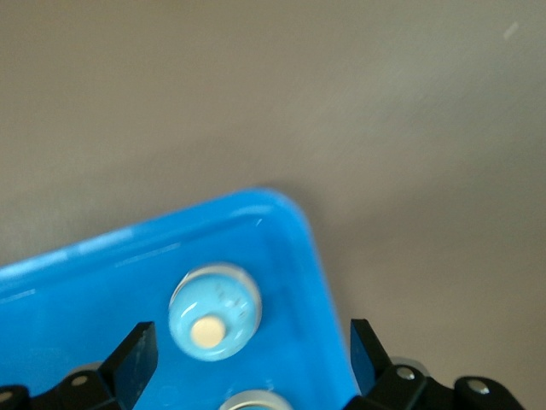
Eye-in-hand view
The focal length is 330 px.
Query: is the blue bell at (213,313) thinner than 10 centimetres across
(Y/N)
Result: Y
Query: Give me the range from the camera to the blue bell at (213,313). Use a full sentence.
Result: The blue bell at (213,313) has a depth from the camera of 20.7 centimetres.
